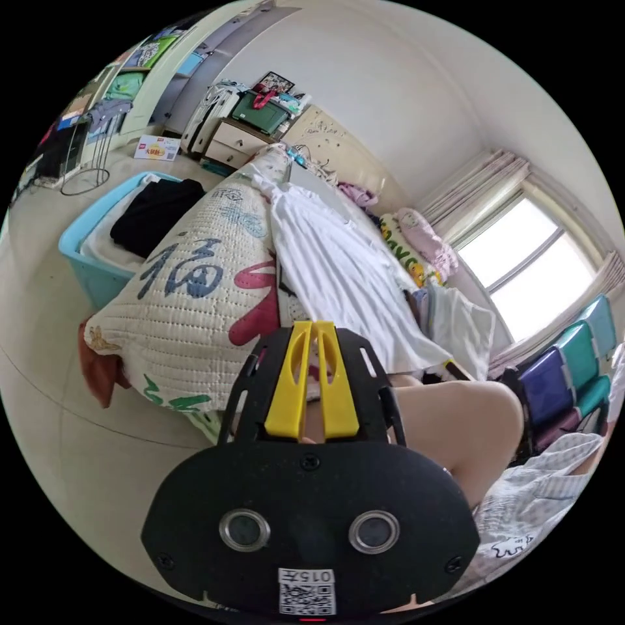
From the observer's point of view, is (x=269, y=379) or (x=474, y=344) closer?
(x=269, y=379)

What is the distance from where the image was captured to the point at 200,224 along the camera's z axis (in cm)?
19.8

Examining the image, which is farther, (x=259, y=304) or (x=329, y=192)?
(x=329, y=192)

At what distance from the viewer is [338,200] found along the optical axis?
3.613ft

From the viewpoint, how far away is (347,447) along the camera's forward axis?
0.159 feet

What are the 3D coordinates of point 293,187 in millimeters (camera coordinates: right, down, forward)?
(-71, -426, 509)

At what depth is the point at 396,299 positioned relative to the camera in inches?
21.39

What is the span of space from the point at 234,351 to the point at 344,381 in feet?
0.39

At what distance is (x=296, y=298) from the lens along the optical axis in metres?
0.22

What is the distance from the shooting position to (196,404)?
0.16 m

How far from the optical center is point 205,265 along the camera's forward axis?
166 mm

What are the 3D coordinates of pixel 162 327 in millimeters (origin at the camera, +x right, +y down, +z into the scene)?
(-137, 8, 129)

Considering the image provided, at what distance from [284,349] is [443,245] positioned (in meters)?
1.72

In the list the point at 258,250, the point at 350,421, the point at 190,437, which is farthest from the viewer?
the point at 190,437

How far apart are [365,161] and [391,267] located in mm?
1881

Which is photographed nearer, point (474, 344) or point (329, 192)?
point (474, 344)

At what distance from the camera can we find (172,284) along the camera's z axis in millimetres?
140

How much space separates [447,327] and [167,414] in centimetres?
94.0

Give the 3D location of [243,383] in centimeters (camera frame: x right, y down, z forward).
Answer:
(-3.3, 3.0, 7.6)

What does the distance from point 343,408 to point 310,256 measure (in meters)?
0.28

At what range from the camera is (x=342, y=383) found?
0.08 metres

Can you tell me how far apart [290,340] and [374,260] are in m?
0.62

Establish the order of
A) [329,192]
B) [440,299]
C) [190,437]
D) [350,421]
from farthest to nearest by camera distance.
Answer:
[329,192] → [440,299] → [190,437] → [350,421]
